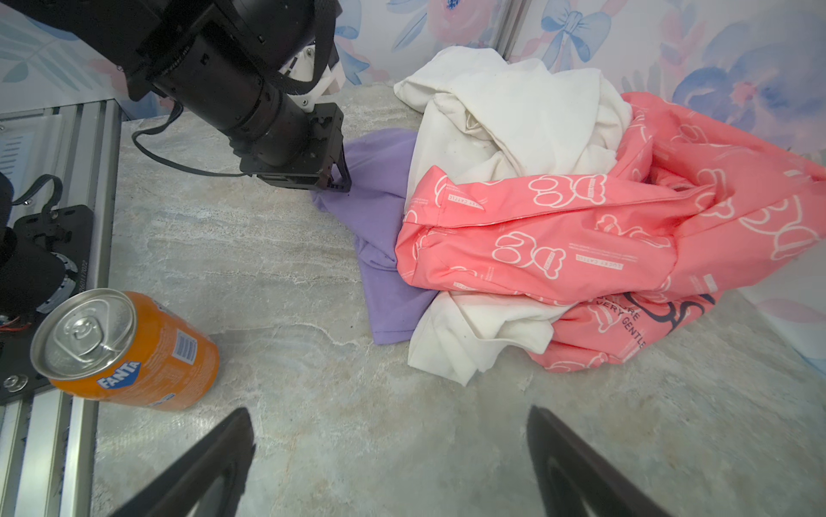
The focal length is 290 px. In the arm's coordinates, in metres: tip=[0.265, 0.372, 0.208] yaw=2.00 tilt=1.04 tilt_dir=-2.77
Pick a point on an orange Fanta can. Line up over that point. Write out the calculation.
Orange Fanta can: pixel (125, 353)
Going straight down, the gripper lands at: (367, 443)
Gap right in the image ~ -0.150 m
Gap up in the image ~ 0.040 m
Image right, in the arm's axes = (cos(yaw), sin(yaw)) = (cos(2.00), sin(2.00)) = (-0.416, 0.909)
Image up, in the arm's axes = (-sin(yaw), cos(yaw)) = (-0.909, -0.416)
Move = gap right * image right + gap up * image up = -0.150 * (-0.416, 0.909) + 0.040 * (-0.909, -0.416) = (0.026, -0.153) m
New position = tip + move = (0.265, 0.372) + (0.026, -0.153) = (0.291, 0.219) m
Distance to move = sqrt(0.026**2 + (-0.153)**2) = 0.155 m
Lined up before moving (within 0.02 m)? 0.155 >= 0.02, so no
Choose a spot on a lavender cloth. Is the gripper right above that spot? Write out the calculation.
Lavender cloth: pixel (384, 250)
Going straight down, the gripper lands at: (367, 443)
Gap right in the image ~ 0.011 m
Gap up in the image ~ 0.170 m
Image right, in the arm's axes = (cos(yaw), sin(yaw)) = (cos(2.00), sin(2.00)) = (-0.416, 0.909)
Image up, in the arm's axes = (-sin(yaw), cos(yaw)) = (-0.909, -0.416)
Move = gap right * image right + gap up * image up = 0.011 * (-0.416, 0.909) + 0.170 * (-0.909, -0.416) = (-0.159, -0.061) m
New position = tip + move = (0.265, 0.372) + (-0.159, -0.061) = (0.106, 0.311) m
Distance to move = sqrt((-0.159)**2 + (-0.061)**2) = 0.170 m
Lined up (within 0.02 m)? 0.170 >= 0.02, so no
